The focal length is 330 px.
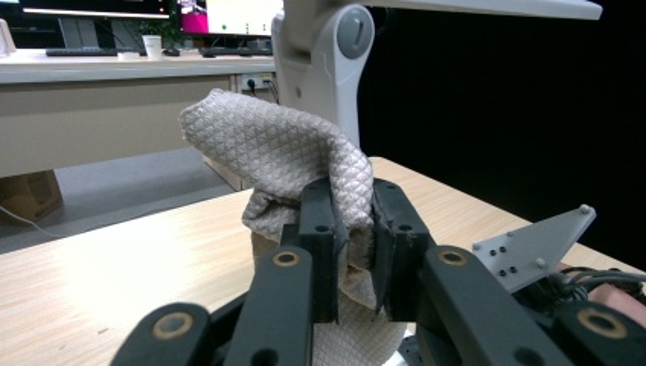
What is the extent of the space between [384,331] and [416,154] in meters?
1.44

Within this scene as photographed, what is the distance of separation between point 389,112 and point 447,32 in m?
0.42

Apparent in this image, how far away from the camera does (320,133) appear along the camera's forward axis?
92 mm

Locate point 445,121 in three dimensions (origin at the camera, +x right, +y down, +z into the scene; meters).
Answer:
(0.500, -0.254, 1.343)

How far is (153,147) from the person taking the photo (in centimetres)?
158.5

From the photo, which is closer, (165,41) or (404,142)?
(404,142)

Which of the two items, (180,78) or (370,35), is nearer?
(370,35)

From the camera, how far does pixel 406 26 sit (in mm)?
1378

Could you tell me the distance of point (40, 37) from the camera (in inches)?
137.11

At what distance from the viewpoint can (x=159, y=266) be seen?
423 mm

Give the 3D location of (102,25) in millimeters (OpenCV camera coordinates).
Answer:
(-1128, -813, 1682)

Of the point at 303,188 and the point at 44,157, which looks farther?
the point at 44,157

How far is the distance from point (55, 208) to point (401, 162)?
5.866ft

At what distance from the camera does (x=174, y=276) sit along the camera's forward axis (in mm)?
407

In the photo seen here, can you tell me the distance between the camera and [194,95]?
1.59 m

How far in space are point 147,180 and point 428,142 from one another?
1.69 m

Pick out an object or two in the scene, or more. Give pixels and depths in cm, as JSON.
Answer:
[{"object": "lamp joint", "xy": [335, 46], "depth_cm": 9.1}, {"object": "grey quilted cloth", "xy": [267, 144], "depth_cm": 9.6}]

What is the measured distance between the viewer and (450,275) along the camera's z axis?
0.208 feet
